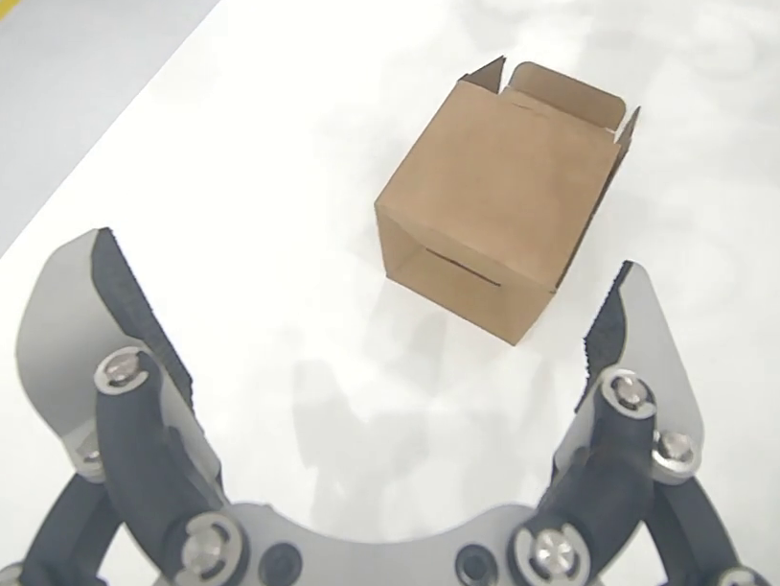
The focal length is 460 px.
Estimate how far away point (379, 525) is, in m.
0.206
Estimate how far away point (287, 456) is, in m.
0.222
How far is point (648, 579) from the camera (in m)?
0.191
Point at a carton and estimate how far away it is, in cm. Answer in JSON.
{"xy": [498, 199], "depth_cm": 18.9}
